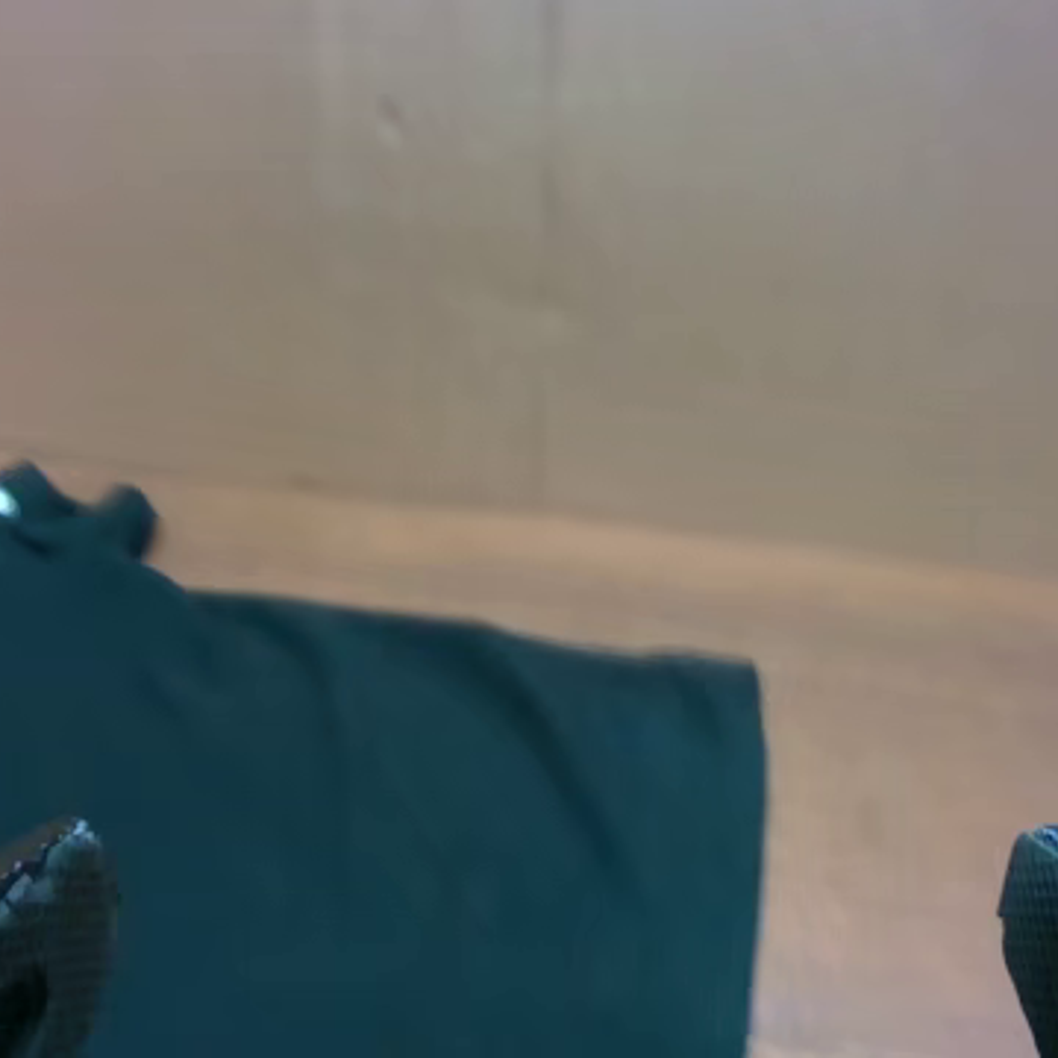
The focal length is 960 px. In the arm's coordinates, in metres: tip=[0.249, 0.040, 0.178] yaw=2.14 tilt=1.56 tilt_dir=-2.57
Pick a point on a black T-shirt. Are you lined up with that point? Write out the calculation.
Black T-shirt: at (424, 809)
Going straight down, the gripper lands: below the image
Error right in the image ≈ -0.048 m
Error up in the image ≈ 0.224 m
Image right, in the arm's axes = (cos(yaw), sin(yaw)) = (cos(2.14), sin(2.14)) = (-0.539, 0.842)
Image up, in the arm's axes = (-sin(yaw), cos(yaw)) = (-0.842, -0.539)
Move = error right · image right + error up · image up = -0.048 · (-0.539, 0.842) + 0.224 · (-0.842, -0.539) = (-0.163, -0.161) m
Target = tip + move = (0.249, 0.040) + (-0.163, -0.161) = (0.086, -0.121) m
Length of the move = √((-0.163)² + (-0.161)²) = 0.229 m
Lined up (within 0.02 m)? 0.229 ≥ 0.02, so no
